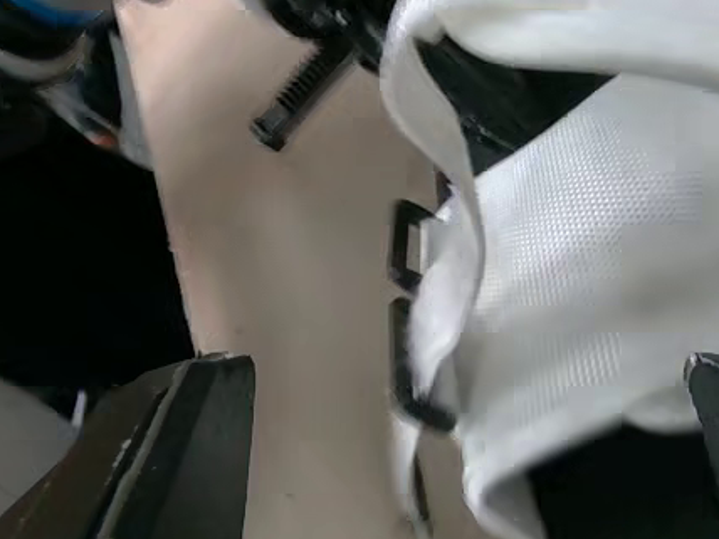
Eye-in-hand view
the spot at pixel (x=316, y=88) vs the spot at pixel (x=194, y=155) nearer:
the spot at pixel (x=316, y=88)
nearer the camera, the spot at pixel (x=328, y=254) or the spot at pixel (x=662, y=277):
the spot at pixel (x=662, y=277)
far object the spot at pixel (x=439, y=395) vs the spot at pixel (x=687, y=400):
the spot at pixel (x=439, y=395)
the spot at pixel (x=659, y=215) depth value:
13.9 cm
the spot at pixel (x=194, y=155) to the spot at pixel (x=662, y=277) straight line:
27.2 cm
